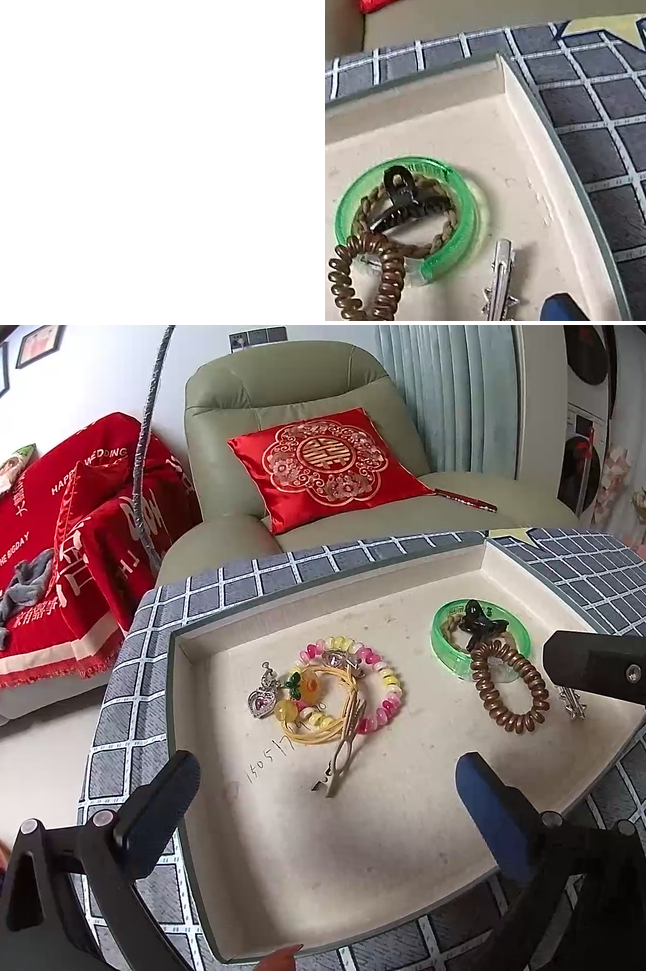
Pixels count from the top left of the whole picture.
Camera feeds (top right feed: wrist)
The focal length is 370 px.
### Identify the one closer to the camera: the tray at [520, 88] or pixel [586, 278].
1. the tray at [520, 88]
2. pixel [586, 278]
2

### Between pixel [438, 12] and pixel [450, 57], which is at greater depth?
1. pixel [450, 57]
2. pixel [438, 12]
2

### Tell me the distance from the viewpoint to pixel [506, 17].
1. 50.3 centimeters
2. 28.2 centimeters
1

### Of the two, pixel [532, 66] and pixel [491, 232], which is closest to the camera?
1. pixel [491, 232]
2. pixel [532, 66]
1

